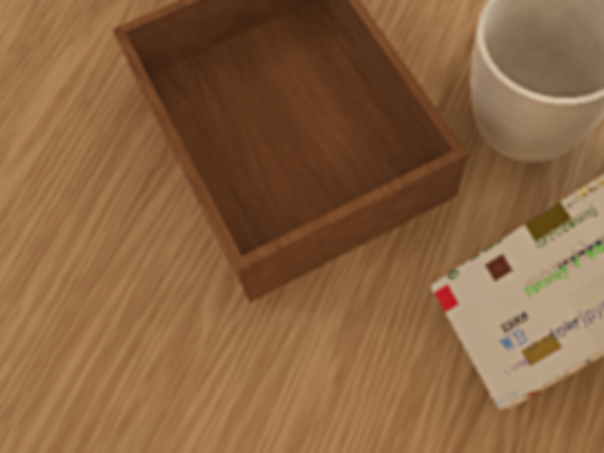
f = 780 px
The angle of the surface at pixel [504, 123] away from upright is 5°.
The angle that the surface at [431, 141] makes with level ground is 89°.
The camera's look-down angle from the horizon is 66°.
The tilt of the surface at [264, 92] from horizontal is 0°.
